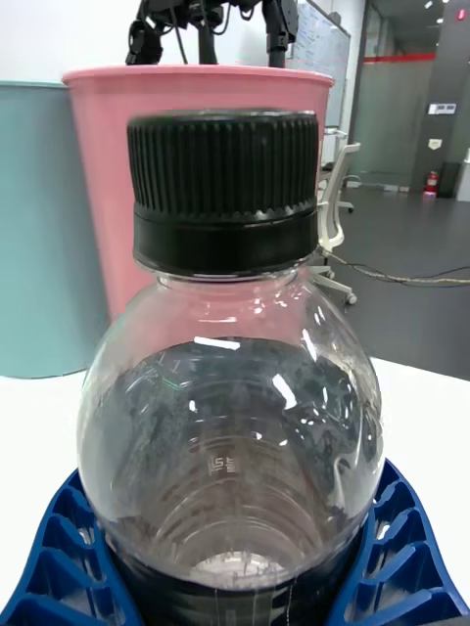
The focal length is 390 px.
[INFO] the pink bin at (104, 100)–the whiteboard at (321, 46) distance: 3977 mm
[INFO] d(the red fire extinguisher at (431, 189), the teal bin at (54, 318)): 6337 mm
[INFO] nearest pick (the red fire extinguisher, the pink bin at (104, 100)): the pink bin
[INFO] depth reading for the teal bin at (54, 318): 308 mm
